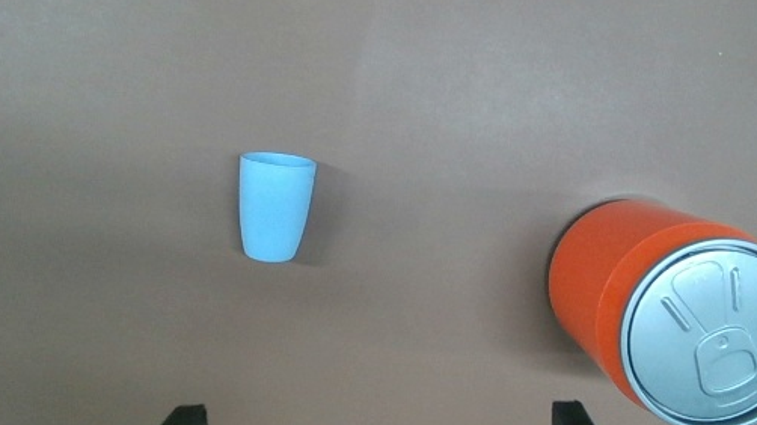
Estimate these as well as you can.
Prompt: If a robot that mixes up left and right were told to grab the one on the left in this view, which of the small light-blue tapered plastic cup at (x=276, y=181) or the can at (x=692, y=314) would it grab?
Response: the can

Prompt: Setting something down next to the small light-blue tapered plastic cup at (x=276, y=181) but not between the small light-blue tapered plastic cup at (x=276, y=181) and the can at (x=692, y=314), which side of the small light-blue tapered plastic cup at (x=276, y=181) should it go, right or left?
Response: left

